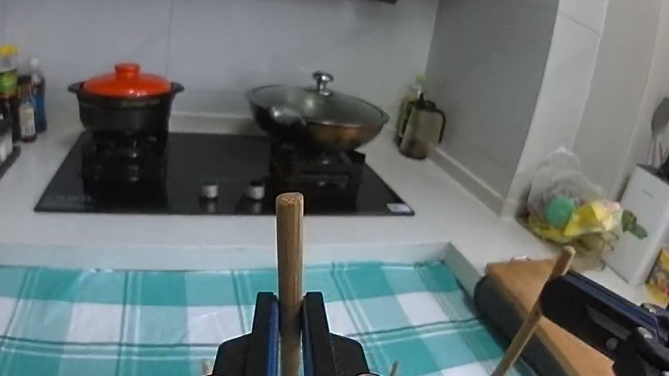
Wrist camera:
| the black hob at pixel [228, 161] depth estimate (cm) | 92.7 |
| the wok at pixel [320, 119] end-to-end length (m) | 0.301 |
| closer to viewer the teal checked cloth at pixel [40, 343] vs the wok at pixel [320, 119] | teal checked cloth |
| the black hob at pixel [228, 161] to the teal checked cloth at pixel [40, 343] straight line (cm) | 58.3 |
